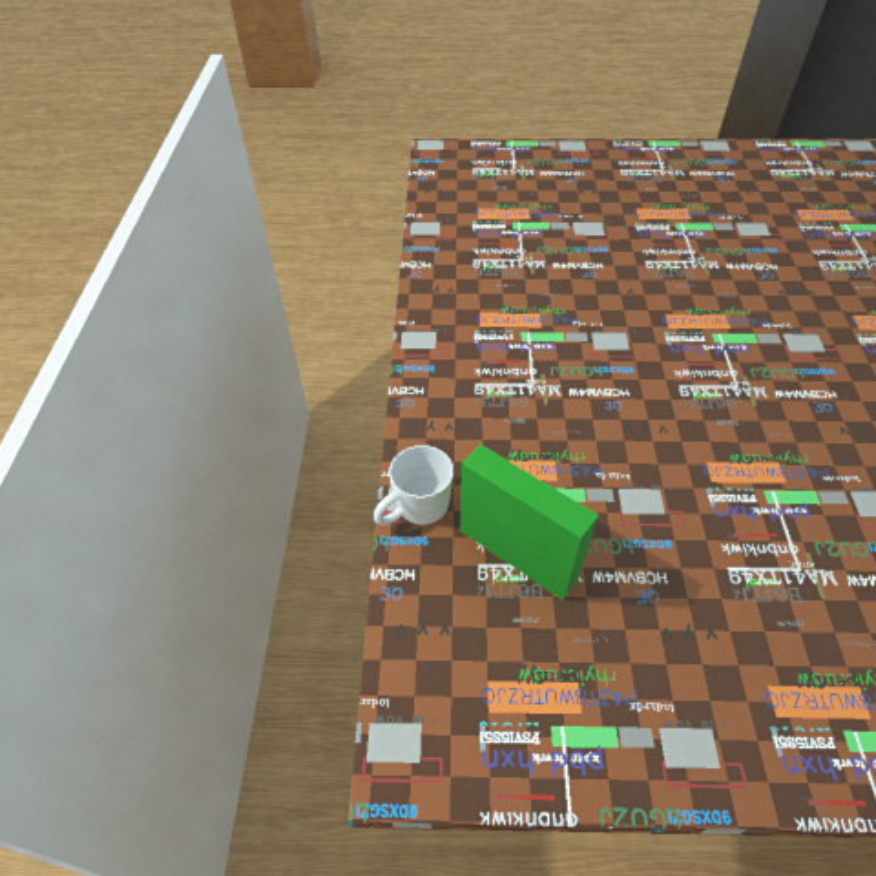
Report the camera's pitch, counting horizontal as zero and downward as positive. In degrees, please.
51 degrees
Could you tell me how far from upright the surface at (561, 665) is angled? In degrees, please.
90 degrees
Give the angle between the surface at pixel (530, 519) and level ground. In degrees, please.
89 degrees
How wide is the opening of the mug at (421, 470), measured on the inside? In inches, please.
2.7 inches
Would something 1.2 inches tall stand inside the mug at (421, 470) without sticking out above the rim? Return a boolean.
true
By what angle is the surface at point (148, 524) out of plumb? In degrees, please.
0 degrees
